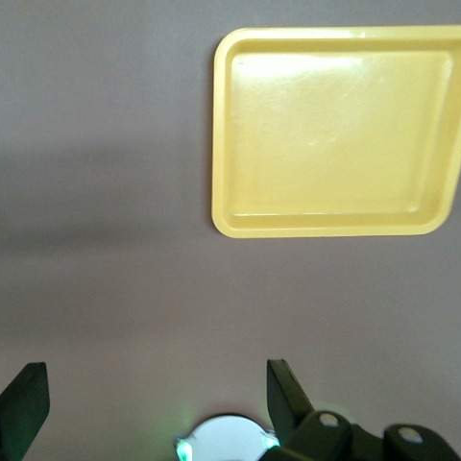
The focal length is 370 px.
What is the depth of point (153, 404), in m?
0.658
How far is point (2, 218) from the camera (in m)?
0.532
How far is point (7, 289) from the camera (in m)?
0.572
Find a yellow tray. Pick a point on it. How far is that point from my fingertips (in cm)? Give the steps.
Where the fingertips would meet: pixel (158, 367), depth ≈ 16.4 cm
Yellow tray: pixel (344, 129), depth ≈ 50.0 cm
Ahead = object depth - fingertip depth = 50.0 - 16.4 = 33.6 cm
Right of the fingertips ≈ 22.9 cm
Down from the fingertips ≈ -19.9 cm
Total distance = sqrt(ahead^2 + right^2 + down^2) = sqrt(33.6^2 + 22.9^2 + (-19.9)^2) = 45.3 cm
